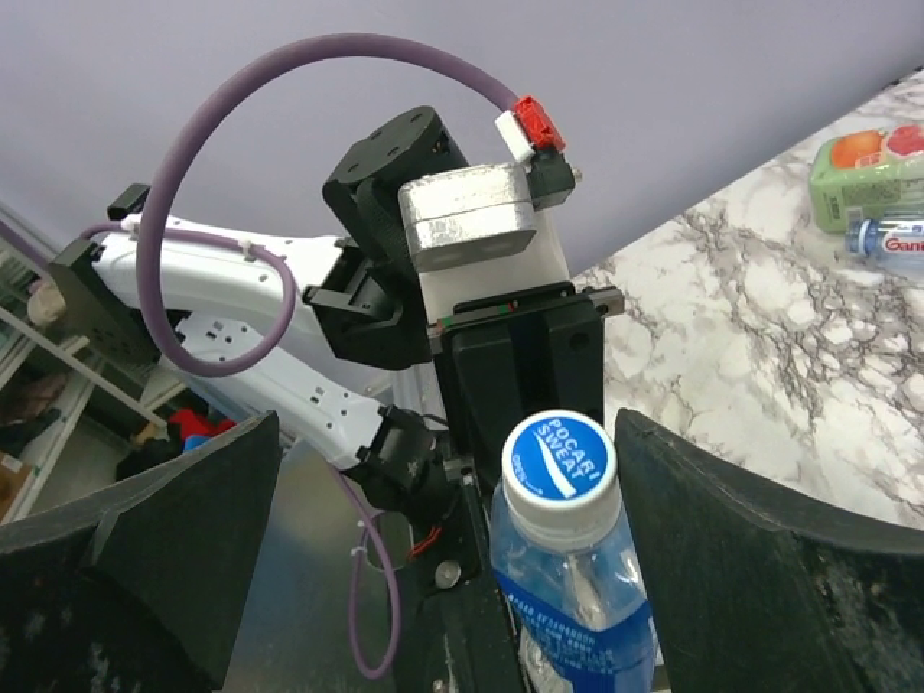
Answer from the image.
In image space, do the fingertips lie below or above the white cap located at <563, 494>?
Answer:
above
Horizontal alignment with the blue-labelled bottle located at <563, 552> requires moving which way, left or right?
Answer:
right
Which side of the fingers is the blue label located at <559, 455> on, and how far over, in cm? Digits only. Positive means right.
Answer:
3.0
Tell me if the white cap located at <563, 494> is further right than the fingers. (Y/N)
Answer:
Y
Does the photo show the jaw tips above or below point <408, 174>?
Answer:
below
